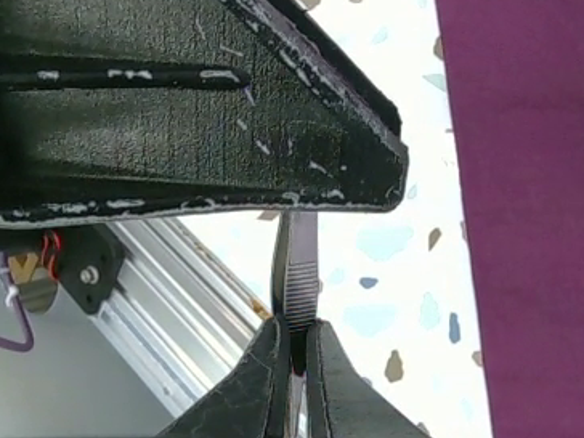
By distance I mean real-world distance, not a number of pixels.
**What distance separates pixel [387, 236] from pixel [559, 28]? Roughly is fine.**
roughly 13 centimeters

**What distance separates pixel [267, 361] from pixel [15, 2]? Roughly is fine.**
roughly 7 centimeters

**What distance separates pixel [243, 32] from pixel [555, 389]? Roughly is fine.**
roughly 25 centimeters

